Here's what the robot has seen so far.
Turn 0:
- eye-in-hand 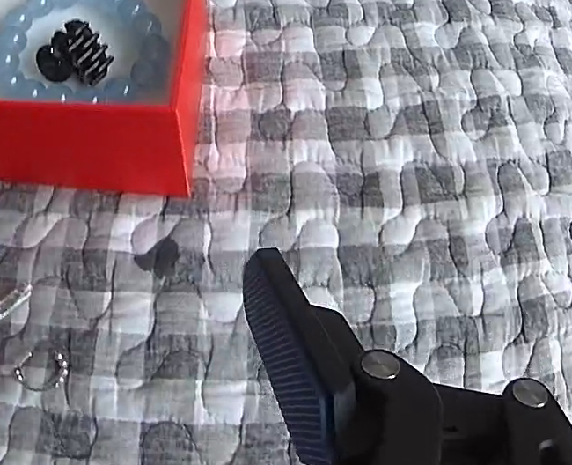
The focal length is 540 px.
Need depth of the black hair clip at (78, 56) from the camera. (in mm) Roughly 166 mm
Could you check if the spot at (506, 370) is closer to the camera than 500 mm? Yes
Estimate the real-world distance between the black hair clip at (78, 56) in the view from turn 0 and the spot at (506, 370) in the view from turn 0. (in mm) Roughly 194 mm
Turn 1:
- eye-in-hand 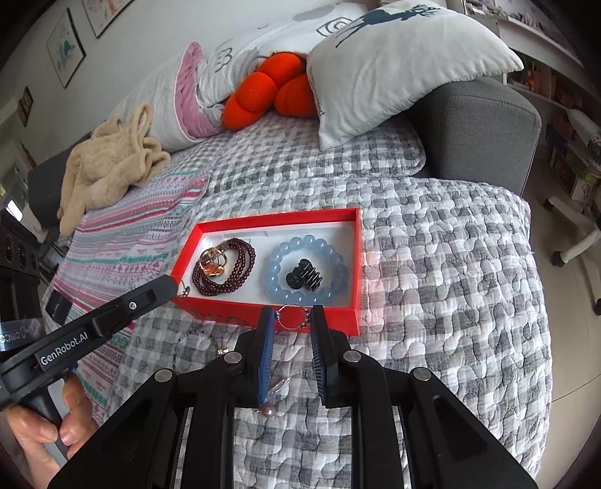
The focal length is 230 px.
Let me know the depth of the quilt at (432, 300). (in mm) Roughly 176 mm
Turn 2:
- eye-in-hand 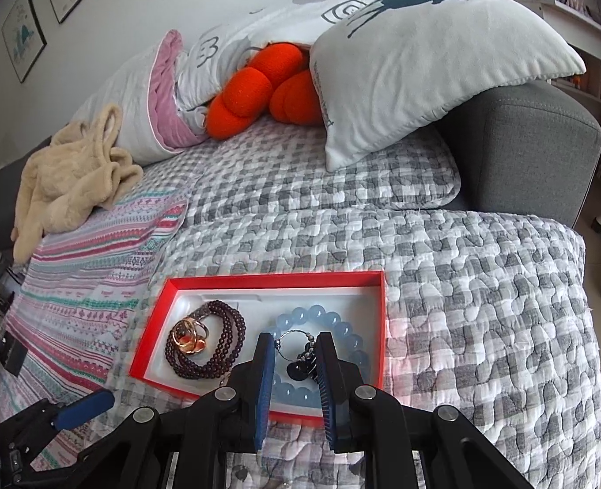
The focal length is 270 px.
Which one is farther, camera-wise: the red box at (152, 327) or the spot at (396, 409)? The red box at (152, 327)
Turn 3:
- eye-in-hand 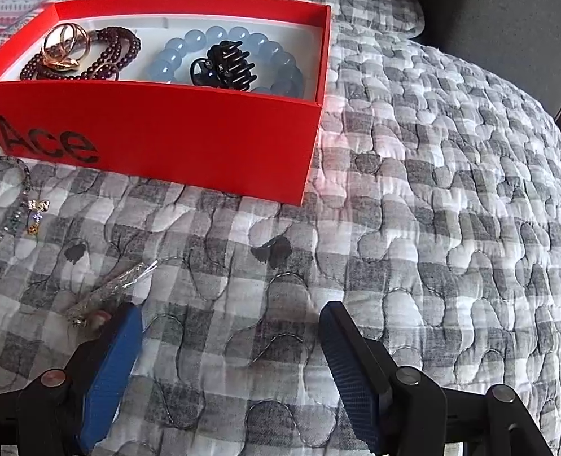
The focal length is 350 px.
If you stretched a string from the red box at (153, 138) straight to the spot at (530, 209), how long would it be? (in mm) Roughly 214 mm
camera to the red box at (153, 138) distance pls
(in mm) Roughly 134 mm
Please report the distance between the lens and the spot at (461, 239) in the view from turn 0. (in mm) Roughly 210 mm
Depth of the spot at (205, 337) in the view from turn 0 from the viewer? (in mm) Roughly 185 mm
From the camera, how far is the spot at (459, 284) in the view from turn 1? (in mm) Roughly 175 mm
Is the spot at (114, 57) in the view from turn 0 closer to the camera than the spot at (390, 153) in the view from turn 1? Yes
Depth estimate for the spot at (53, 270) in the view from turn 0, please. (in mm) Roughly 188 mm
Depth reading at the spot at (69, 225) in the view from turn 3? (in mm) Roughly 140 mm
